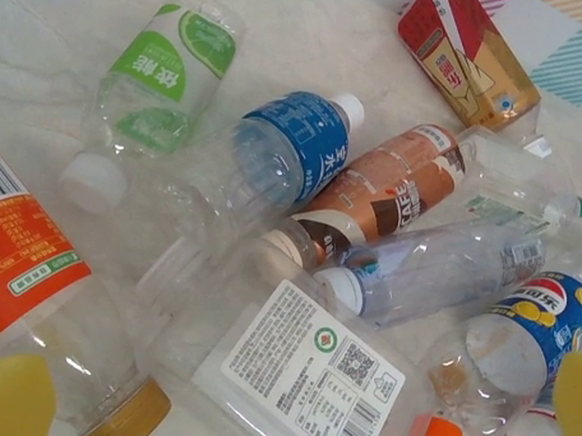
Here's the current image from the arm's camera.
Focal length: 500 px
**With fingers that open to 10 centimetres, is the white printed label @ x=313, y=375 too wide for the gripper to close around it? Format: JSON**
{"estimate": false}

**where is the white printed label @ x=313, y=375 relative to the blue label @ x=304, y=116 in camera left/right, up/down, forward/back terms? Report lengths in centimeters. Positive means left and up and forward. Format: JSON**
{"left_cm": -0.4, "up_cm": -13.8, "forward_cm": -5.9}

